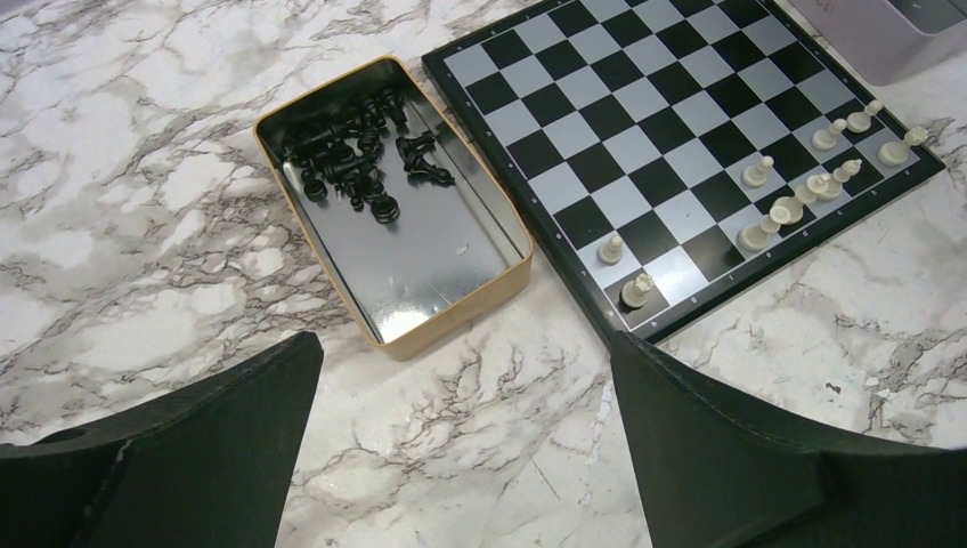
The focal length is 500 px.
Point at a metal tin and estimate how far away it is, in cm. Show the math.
Location: (421, 271)
Edges: (326, 83), (468, 320)
Apparent size = sqrt((468 - 326)**2 + (320 - 83)**2) = 276 px
Real size ~ 19.8 cm
Distance = focal length * real size / apparent size = 500 * 19.8 / 276 = 35.9 cm
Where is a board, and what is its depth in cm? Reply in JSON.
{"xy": [623, 99], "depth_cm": 37.5}
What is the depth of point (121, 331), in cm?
34.1
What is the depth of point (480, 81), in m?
0.385
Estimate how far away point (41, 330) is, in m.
0.343
